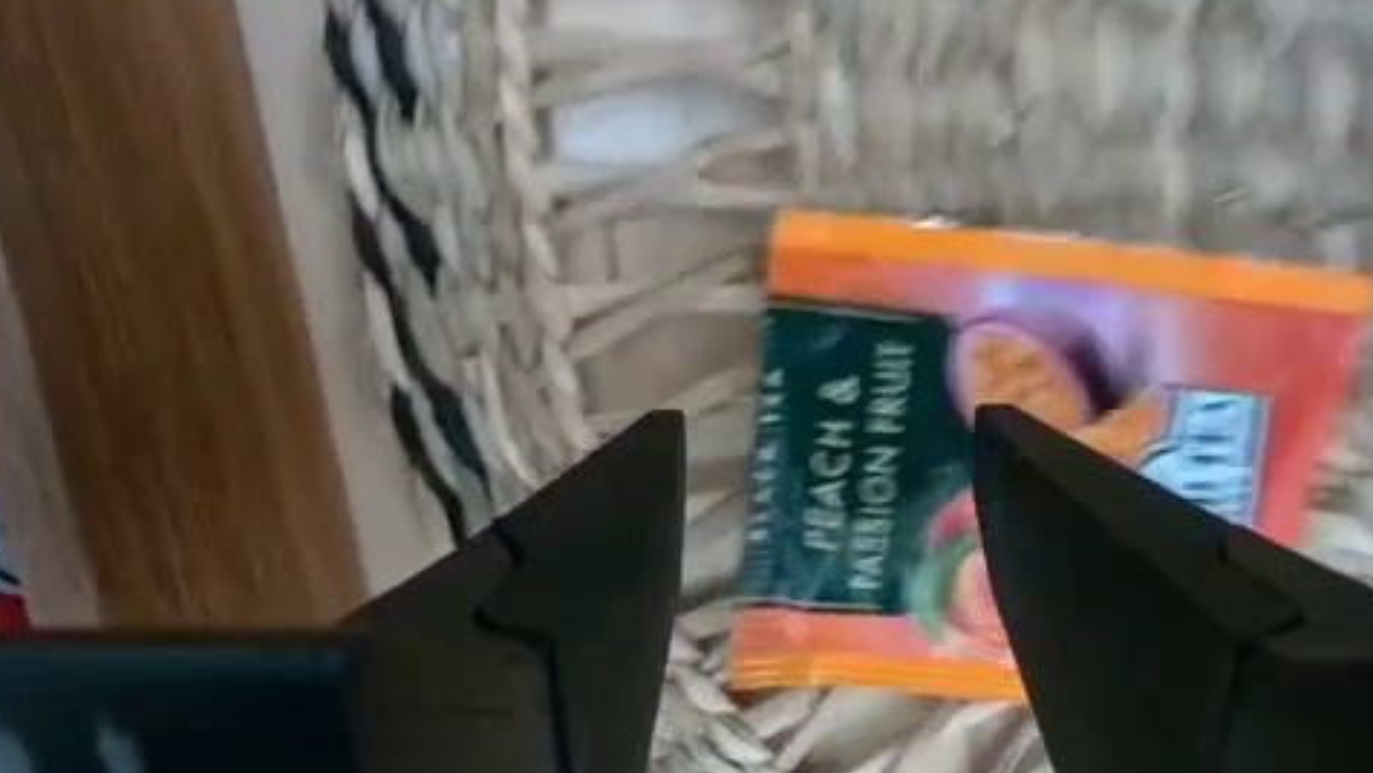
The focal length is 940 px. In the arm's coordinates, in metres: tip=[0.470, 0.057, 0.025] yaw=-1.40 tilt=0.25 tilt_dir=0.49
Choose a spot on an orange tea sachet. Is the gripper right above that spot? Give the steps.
Orange tea sachet: at (878, 439)
Where the gripper would land: (835, 424)
Gap right in the image ~ 0.006 m
Gap up in the image ~ -0.002 m
Image right, in the arm's axes = (cos(yaw), sin(yaw)) = (cos(-1.40), sin(-1.40)) = (0.170, -0.985)
Image up, in the arm's axes = (-sin(yaw), cos(yaw)) = (0.985, 0.170)
Move = gap right * image right + gap up * image up = 0.006 * (0.170, -0.985) + (-0.002) * (0.985, 0.170) = (-0.001, -0.006) m
Target = tip + move = (0.470, 0.057) + (-0.001, -0.006) = (0.469, 0.051) m
Distance to move = sqrt((-0.001)**2 + (-0.006)**2) = 0.006 m
Lined up (within 0.02 m)? 0.006 < 0.02, so yes
